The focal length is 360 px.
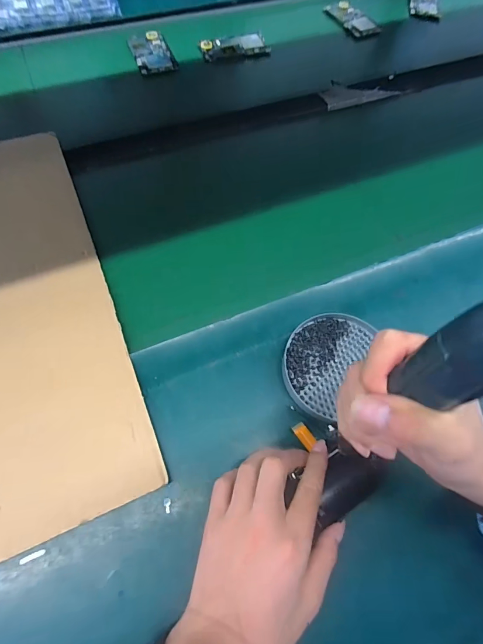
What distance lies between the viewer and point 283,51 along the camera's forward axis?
0.683m

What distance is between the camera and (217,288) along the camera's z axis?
1.591ft

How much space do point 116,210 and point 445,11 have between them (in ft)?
3.181

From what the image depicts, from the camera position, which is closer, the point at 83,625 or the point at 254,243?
the point at 83,625

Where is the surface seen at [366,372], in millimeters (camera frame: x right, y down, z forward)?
(74, 30, 214)

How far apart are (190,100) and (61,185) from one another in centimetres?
31.9

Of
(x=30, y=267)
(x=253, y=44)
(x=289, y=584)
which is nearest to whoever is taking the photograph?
(x=289, y=584)

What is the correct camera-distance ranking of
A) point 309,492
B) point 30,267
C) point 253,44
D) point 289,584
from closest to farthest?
point 289,584 → point 309,492 → point 30,267 → point 253,44

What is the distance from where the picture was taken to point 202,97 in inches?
26.19

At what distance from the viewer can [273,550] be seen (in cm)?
25.1

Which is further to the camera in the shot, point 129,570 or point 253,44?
point 253,44

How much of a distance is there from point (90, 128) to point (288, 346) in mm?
545

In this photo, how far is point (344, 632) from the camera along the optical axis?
302 mm

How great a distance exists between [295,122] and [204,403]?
626 millimetres

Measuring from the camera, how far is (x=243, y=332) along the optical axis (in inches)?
15.72

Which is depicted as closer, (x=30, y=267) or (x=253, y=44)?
(x=30, y=267)

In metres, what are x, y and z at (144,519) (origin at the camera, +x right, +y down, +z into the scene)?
(-0.085, 0.174, 0.317)

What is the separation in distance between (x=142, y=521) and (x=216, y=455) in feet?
0.276

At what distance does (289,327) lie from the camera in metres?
0.402

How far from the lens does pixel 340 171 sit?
2.526ft

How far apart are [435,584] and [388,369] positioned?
0.236 m

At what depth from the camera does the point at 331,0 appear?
75.9cm

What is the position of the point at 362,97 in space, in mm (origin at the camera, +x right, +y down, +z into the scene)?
(205, -380, 611)
